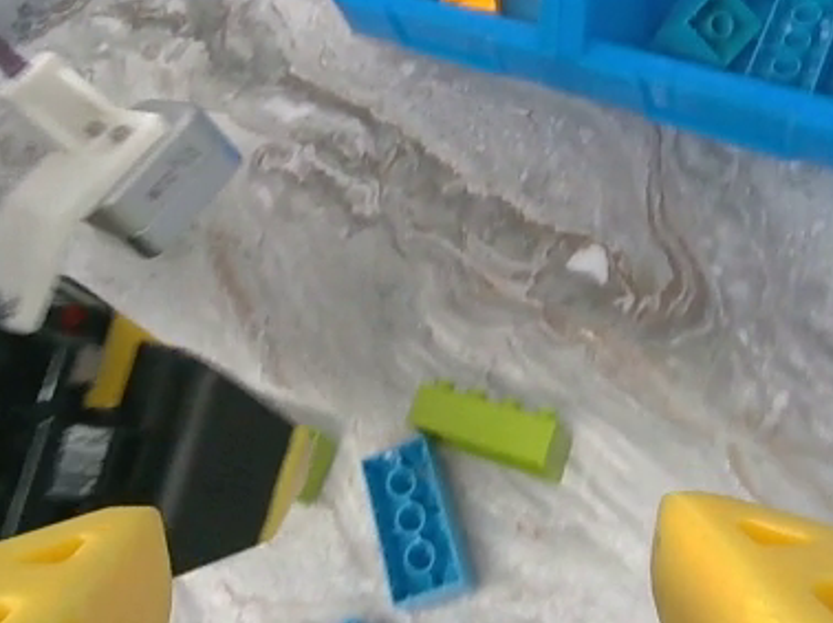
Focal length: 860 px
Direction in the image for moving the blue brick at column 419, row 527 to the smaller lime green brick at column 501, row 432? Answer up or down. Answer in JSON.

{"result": "up"}

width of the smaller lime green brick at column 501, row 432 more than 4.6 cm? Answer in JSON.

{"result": false}

